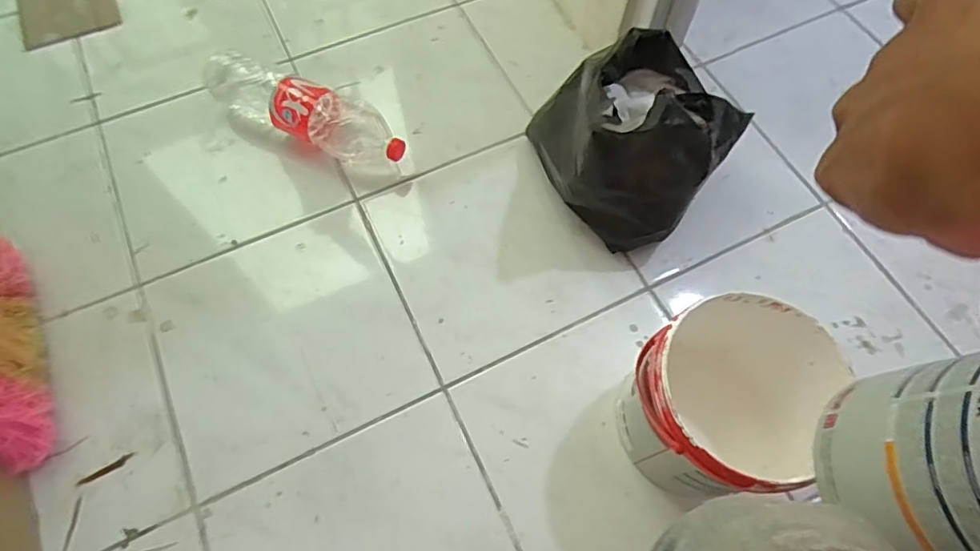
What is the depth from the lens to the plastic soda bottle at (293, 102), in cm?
77.2
